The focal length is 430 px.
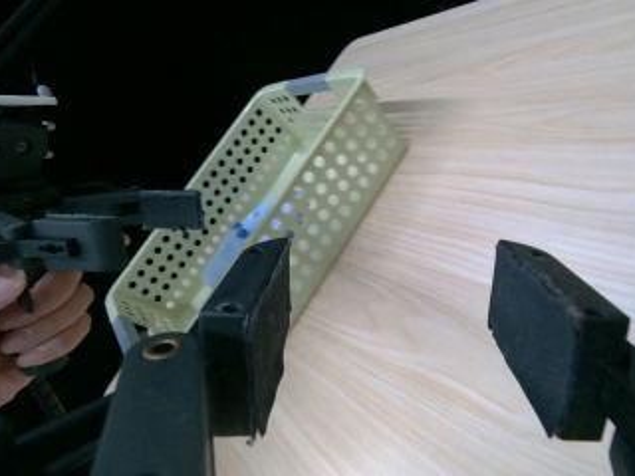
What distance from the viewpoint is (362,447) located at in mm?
258

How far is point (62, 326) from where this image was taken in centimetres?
27.6

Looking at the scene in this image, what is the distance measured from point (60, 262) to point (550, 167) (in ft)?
0.927

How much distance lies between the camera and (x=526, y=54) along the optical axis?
13.79 inches

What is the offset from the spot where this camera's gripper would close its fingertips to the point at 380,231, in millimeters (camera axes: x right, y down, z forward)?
(35, -12, 245)

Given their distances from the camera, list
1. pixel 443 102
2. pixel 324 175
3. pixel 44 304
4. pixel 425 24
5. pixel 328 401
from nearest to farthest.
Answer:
pixel 44 304 < pixel 328 401 < pixel 324 175 < pixel 443 102 < pixel 425 24

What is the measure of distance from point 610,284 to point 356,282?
17.9 cm

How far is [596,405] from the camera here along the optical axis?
0.068 metres

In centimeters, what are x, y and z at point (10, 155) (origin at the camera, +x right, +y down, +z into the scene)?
(-17.3, -4.7, 25.6)

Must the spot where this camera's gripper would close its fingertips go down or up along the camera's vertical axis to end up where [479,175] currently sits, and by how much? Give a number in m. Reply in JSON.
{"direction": "up", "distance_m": 0.053}

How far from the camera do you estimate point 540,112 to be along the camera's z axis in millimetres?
304

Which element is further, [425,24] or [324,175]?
[425,24]

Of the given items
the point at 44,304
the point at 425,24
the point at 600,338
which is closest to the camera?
the point at 600,338

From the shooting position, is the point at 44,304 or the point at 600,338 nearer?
the point at 600,338

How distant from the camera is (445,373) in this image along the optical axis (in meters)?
0.245

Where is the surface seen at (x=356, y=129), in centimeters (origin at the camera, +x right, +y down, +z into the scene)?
(3.2, -8.9, 35.3)

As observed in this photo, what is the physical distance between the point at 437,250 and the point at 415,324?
5.6 cm

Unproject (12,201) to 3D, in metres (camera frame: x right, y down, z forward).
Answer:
(-0.166, -0.020, 0.247)

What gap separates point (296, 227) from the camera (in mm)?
342

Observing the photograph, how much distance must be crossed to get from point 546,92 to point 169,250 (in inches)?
15.73

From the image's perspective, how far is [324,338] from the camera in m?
0.333

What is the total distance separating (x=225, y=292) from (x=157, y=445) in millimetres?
31

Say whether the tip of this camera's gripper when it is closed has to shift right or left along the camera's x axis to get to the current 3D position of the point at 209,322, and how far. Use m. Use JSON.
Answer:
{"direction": "left", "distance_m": 0.034}

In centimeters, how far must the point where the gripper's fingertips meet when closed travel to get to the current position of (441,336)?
17.0

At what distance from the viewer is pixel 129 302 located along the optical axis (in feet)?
1.549

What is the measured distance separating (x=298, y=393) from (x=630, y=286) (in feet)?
0.737

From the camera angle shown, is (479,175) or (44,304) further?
(479,175)
